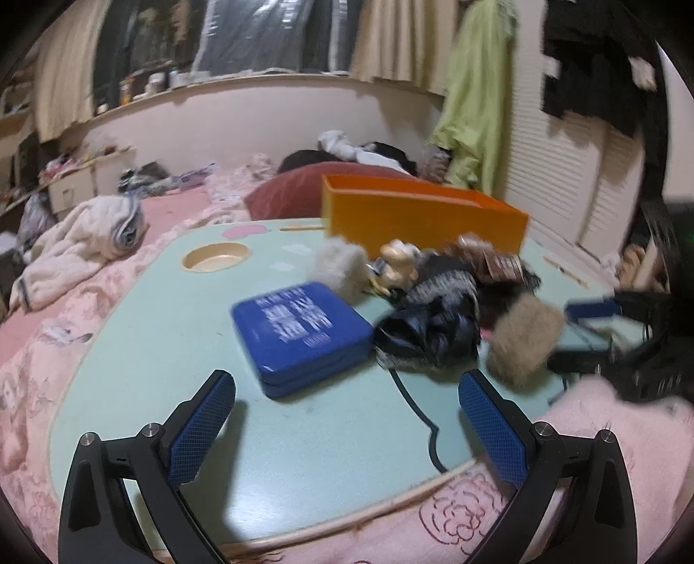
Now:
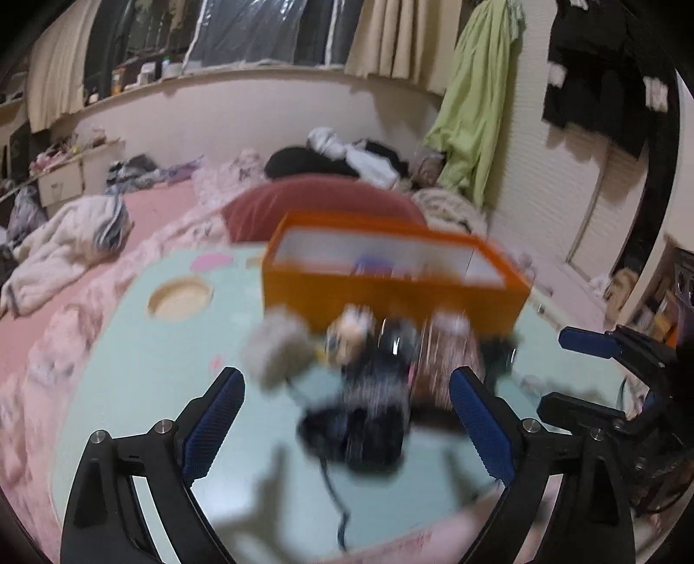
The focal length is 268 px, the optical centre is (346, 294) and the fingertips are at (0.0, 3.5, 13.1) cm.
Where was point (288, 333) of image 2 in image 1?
[355, 251]
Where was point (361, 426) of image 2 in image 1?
[441, 317]
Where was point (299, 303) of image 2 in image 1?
[354, 233]
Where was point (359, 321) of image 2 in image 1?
[405, 245]
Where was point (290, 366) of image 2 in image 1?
[355, 285]
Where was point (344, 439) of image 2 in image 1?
[426, 336]
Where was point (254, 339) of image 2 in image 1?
[324, 259]
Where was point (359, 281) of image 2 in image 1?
[404, 210]
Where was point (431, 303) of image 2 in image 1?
[458, 232]
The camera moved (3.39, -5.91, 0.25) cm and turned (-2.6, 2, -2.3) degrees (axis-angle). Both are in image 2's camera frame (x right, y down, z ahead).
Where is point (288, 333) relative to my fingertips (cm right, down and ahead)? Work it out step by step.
In image 1: (355, 251)
Lens distortion: small
Without the rotation = (355, 251) rotated by (2.6, -2, 2.3) degrees = (348, 239)
Shift in y = 239 - 333 = -94 px
Pixels from centre = 239 - 294 = -55 px
Depth = (focal length * move down - pixels from centre * move ahead) / shift = (268 * (-5.91) - (-55) * 0.25) / (-94) = (-1583.88 - (-13.75)) / (-94) = -1570.13 / (-94) = 16.7 cm
Right of the camera = (x - centre x) * depth / focal length = (288 - 346) * 16.7 / 268 = -3.6 cm
Down from the camera = (y - centre y) * depth / focal length = (333 - 294) * 16.7 / 268 = 2.4 cm
Offset = (right, down, depth) - fingertips = (-3.6, 2.4, 16.7) - (0.0, 3.5, 13.1) = (-3.6, -1.1, 3.6) cm
If I closed now, would that point be between the fingertips? no
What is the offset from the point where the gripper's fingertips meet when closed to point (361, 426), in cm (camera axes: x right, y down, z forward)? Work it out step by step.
In image 1: (441, 317)
Lens distortion: too large to triangulate
Estimated depth ~ 12.6 cm
Right of the camera ~ 0.8 cm
Down from the camera ~ 6.8 cm
Offset = (right, down, depth) - fingertips = (0.8, 6.8, 12.6) - (0.0, 3.5, 13.1) = (0.8, 3.3, -0.5) cm
If I closed now, would that point be between the fingertips? no
